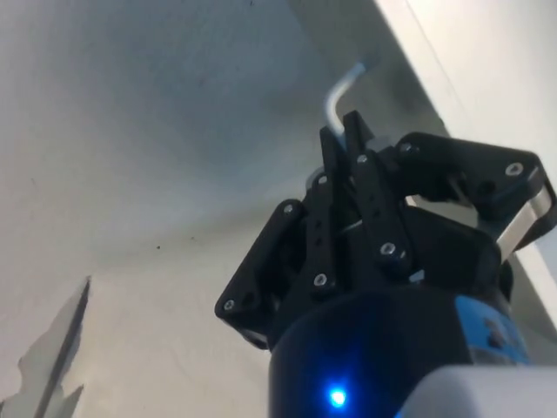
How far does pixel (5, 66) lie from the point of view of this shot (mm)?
440 millimeters
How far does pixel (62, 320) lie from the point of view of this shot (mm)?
518 millimeters
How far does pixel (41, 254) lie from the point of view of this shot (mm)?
495 millimeters
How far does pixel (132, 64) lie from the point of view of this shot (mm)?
475 millimeters
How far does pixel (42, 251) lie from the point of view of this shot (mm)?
494 millimeters
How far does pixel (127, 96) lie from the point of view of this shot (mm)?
481 millimeters
